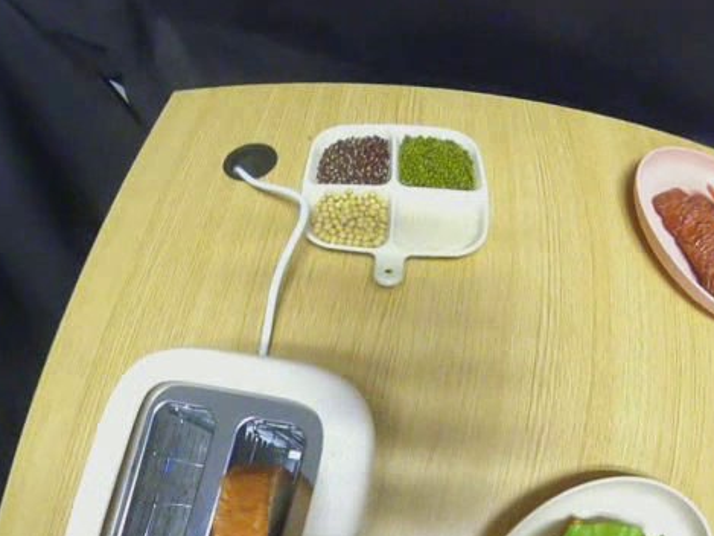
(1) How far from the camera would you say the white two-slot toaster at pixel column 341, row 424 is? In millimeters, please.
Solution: ~189 millimeters
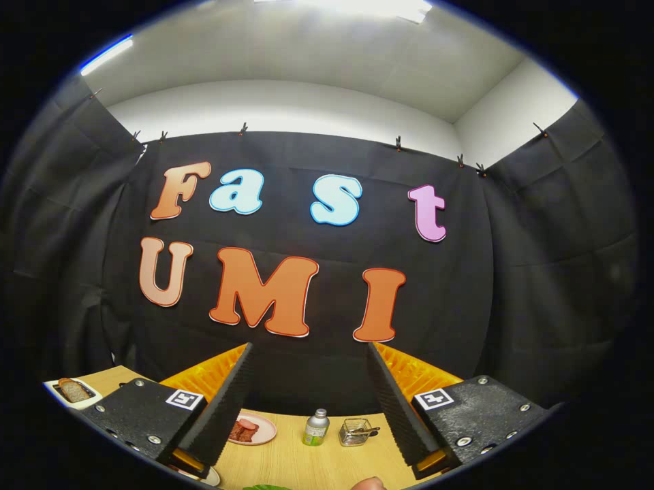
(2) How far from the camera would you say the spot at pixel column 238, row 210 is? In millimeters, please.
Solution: ~832 millimeters
